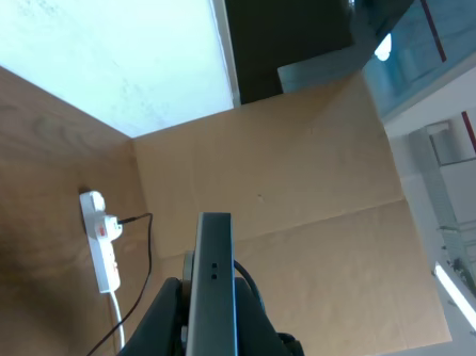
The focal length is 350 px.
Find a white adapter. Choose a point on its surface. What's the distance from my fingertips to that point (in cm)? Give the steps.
Where the fingertips would meet: at (204, 296), depth ≈ 9.5 cm
White adapter: at (104, 228), depth ≈ 67.9 cm
Forward = object depth - fingertip depth = 67.9 - 9.5 = 58.4 cm
Right of the fingertips ≈ -20.3 cm
Down from the fingertips ≈ 7.3 cm
Total distance = sqrt(forward^2 + right^2 + down^2) = sqrt(58.4^2 + (-20.3)^2 + 7.3^2) = 62.3 cm
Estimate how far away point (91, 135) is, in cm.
84.8
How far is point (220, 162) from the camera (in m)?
1.09
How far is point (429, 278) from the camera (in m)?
0.95
